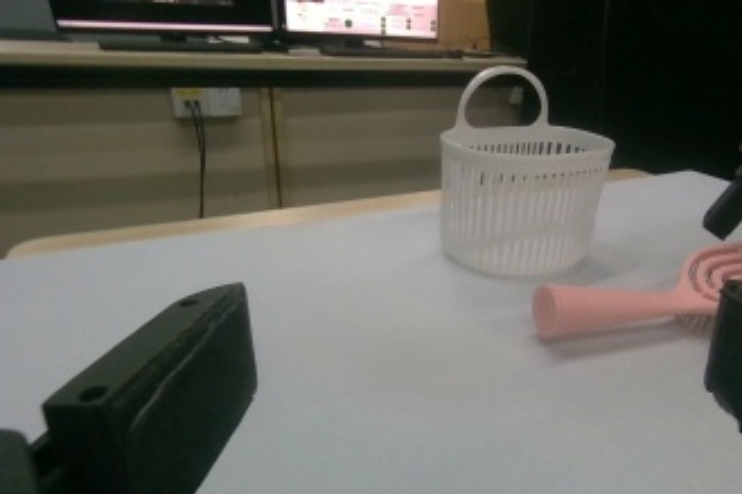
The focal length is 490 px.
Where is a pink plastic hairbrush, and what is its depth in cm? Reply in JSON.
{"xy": [576, 310], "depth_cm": 27.3}
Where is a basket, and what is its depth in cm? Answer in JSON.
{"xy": [524, 172], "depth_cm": 32.2}
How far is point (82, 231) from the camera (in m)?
1.287
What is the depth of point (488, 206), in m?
0.341
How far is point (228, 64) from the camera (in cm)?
124.2
